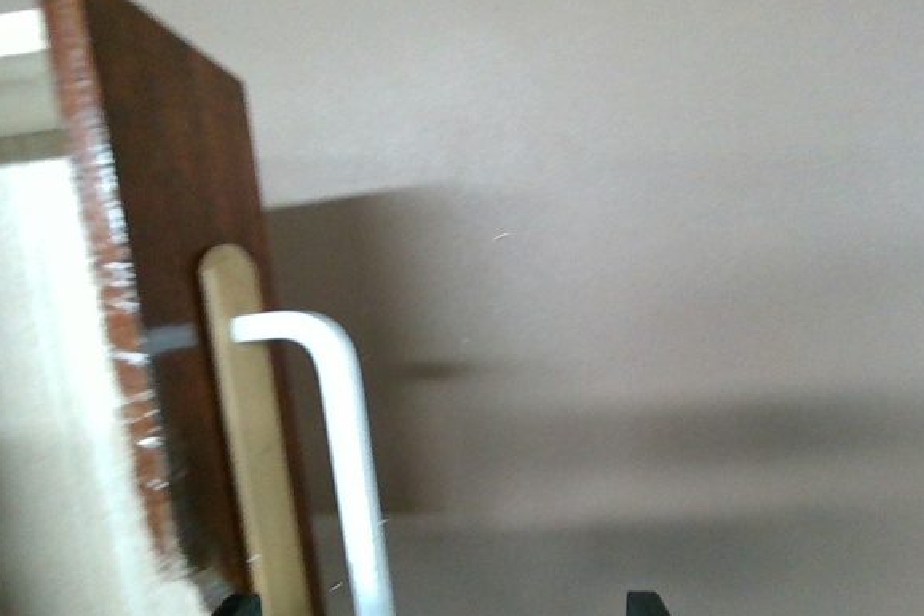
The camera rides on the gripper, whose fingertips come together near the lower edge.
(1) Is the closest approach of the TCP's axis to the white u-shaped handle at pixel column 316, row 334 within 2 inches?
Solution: no
